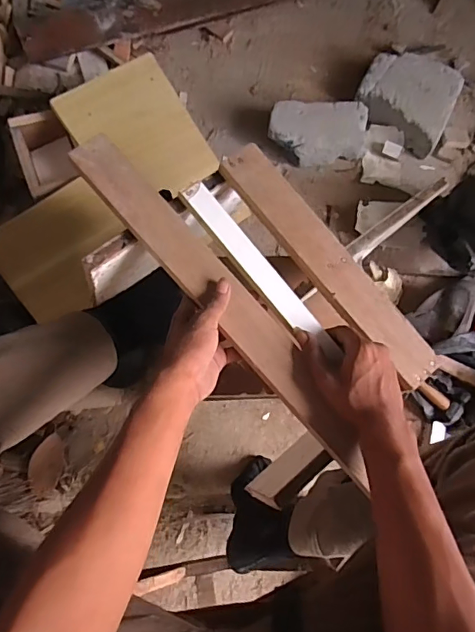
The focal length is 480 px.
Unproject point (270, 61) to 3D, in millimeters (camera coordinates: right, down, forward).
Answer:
(75, -591, 1143)

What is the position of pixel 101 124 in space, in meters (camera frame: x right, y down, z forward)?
(-0.262, -0.367, 0.933)

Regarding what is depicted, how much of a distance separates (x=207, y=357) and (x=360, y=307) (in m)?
0.196

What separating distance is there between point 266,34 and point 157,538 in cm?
113.0

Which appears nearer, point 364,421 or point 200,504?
point 364,421

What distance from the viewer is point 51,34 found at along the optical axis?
1071mm

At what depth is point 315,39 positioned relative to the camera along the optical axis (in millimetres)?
1157

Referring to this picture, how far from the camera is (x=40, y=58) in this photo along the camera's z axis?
1065 millimetres

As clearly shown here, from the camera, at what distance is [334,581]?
1.490 feet

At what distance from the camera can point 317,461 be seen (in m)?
0.526

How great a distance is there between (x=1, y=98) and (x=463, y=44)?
1067 millimetres

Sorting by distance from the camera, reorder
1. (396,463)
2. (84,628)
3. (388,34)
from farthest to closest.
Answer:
(388,34)
(396,463)
(84,628)

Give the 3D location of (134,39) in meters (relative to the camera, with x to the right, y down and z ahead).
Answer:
(-0.236, -0.628, 1.116)

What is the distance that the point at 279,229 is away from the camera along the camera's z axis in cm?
56.5

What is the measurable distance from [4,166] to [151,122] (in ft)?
1.062

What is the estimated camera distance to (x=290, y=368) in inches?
20.56

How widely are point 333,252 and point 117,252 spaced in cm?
24.9

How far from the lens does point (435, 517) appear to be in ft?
1.352

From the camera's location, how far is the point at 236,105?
111.6cm

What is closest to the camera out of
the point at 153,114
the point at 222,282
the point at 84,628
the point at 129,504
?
the point at 84,628

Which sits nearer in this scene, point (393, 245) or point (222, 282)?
point (222, 282)

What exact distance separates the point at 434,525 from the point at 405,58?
1020 millimetres

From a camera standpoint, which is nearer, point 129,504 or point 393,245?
point 129,504
